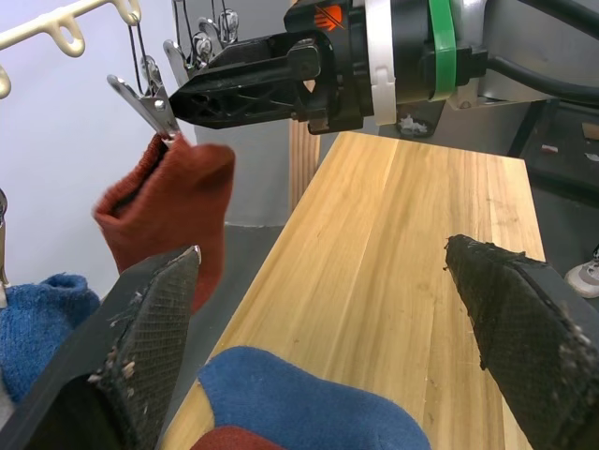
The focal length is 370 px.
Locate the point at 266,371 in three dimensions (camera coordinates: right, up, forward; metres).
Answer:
(-0.025, -0.119, 0.296)

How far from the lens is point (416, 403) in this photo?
28.5 centimetres

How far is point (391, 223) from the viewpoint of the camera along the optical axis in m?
0.42

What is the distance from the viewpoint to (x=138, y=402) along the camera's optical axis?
6.4 centimetres

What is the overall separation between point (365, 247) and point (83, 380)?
36.3cm

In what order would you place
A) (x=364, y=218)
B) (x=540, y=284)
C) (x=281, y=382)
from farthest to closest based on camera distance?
(x=364, y=218) > (x=281, y=382) > (x=540, y=284)

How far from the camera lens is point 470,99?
168mm

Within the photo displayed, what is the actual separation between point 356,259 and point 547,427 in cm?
32.7

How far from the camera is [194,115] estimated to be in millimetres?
172

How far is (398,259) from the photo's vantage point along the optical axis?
390 millimetres

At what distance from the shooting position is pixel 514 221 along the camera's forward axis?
417mm

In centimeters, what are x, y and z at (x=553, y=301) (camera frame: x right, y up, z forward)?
(4.7, -1.4, 6.6)

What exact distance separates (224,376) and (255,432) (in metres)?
0.05

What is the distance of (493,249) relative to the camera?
90 millimetres

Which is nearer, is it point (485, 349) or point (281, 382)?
point (485, 349)

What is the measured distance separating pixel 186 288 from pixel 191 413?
23.3cm

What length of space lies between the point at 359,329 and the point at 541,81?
24.8cm

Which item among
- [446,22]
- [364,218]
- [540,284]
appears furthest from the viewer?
[364,218]

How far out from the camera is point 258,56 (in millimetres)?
173

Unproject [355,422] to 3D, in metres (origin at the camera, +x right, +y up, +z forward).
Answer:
(0.042, -0.144, 0.266)

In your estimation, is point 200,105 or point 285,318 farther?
point 285,318

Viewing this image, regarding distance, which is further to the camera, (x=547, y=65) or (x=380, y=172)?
(x=380, y=172)
